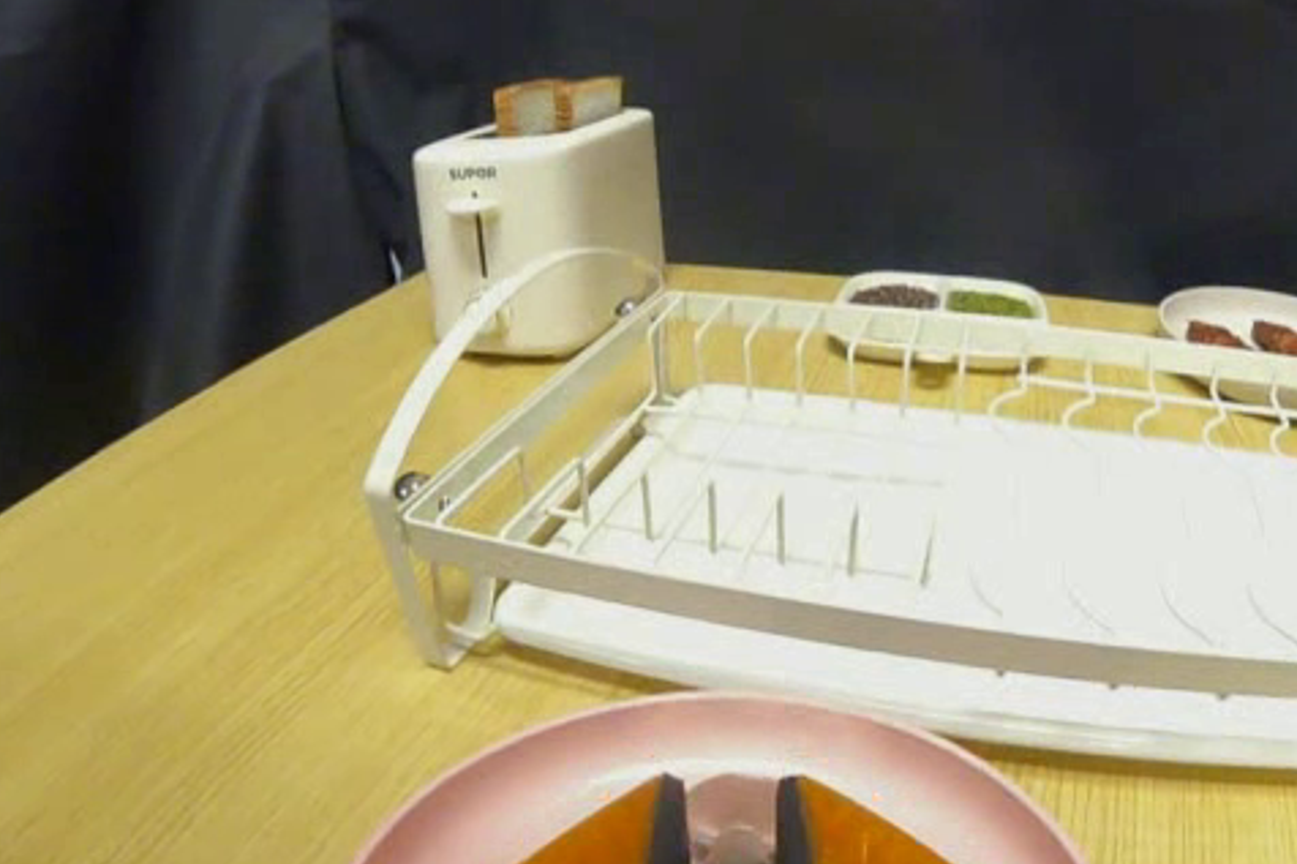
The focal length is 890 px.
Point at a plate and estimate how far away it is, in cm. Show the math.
Pixel: (933, 336)
Edges: (834, 310), (1021, 327)
Span in the image = √((1021 - 834)² + (327 - 310)²) = 188 px
True span ≈ 9.7 cm
Distance = focal length · true span / span in the image = 890 · 9.7 / 188 = 45.9 cm
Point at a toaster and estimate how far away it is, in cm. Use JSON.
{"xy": [521, 192], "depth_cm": 50.3}
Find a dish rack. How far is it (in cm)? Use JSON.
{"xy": [908, 513], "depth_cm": 38.1}
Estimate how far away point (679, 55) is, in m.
0.773
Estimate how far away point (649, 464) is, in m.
0.424
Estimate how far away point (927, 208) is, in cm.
76.8
